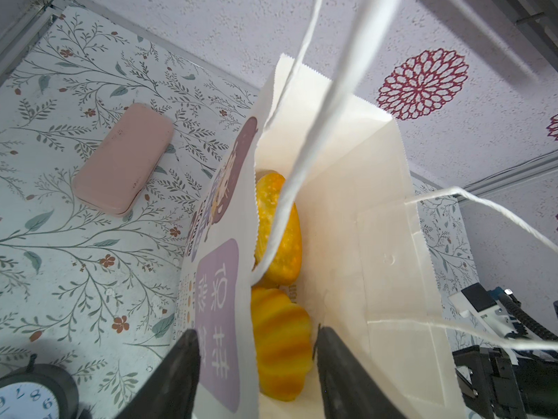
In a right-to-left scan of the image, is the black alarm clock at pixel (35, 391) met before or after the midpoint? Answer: after
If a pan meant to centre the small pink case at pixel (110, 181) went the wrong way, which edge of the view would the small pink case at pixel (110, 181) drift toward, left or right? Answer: left
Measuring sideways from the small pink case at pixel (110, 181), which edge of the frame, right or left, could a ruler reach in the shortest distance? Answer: left
